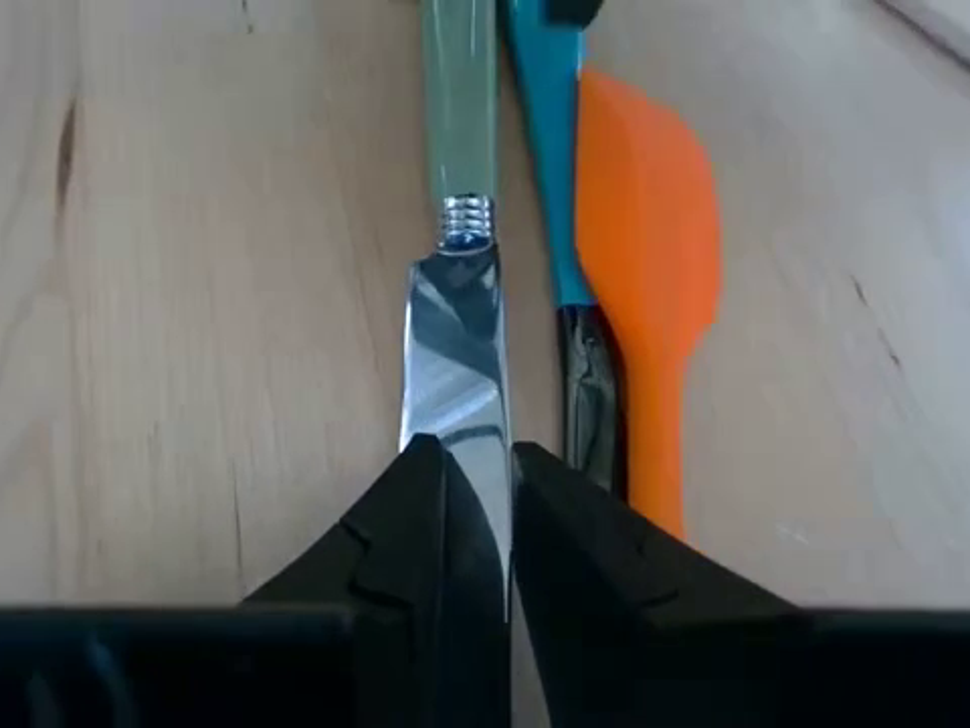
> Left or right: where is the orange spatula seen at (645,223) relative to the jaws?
right
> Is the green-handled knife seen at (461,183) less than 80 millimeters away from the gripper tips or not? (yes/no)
Yes.
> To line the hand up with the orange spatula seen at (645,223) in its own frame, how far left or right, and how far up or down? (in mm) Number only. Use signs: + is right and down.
(24, -40)
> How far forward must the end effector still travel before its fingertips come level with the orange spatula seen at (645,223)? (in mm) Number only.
5
